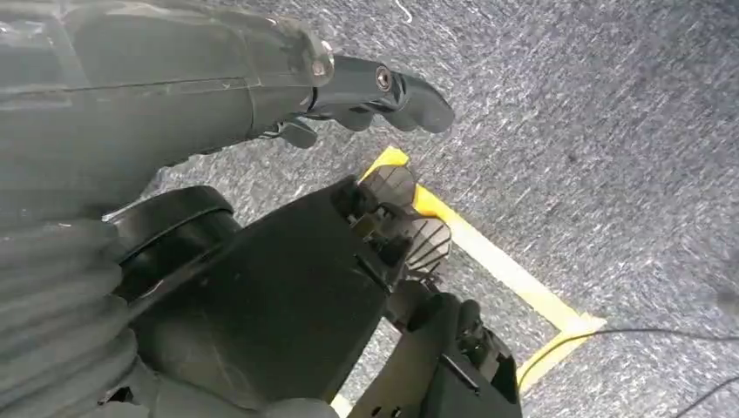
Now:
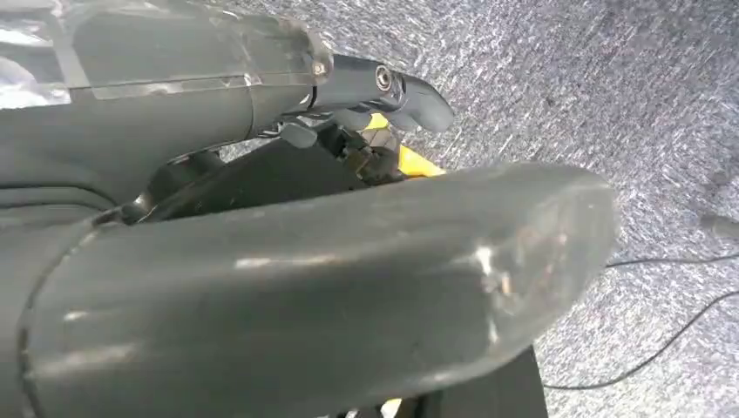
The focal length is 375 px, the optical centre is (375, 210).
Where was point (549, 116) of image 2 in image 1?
[570, 173]
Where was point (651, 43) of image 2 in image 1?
[682, 112]
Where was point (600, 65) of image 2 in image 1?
[627, 129]
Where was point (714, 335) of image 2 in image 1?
[722, 417]
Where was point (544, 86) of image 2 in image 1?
[567, 143]
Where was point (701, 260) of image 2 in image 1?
[716, 338]
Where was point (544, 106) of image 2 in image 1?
[565, 163]
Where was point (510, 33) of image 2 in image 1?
[539, 88]
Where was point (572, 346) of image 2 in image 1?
[570, 407]
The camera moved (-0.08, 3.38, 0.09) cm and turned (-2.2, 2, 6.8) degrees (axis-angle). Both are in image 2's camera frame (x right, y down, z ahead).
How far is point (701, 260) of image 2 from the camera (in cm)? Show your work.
Match in image 1: (716, 338)
Lens distortion: small
Without the rotation = (716, 338) rotated by (2.2, -2, -6.8) degrees = (701, 280)
Parallax in y = 280 - 260 = 20 px
Pixels from centre = 280 - 210 = 70 px
Depth = (focal length * move down - pixels from centre * move ahead) / parallax = (375 * 3.38 - 70 * 0.09) / 20 = (1267.5 - 6.3) / 20 = 1261.2 / 20 = 63.1 cm
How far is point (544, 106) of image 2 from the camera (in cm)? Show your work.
Match in image 1: (565, 163)
Lens distortion: small
Without the rotation = (565, 163) rotated by (2.2, -2, -6.8) degrees = (542, 128)
Parallax in y = 128 - 106 = 22 px
Pixels from centre = 128 - 210 = -82 px
Depth = (focal length * move down - pixels from centre * move ahead) / parallax = (375 * 3.38 - (-82) * 0.09) / 22 = (1267.5 - (-7.38)) / 22 = 1274.88 / 22 = 57.9 cm
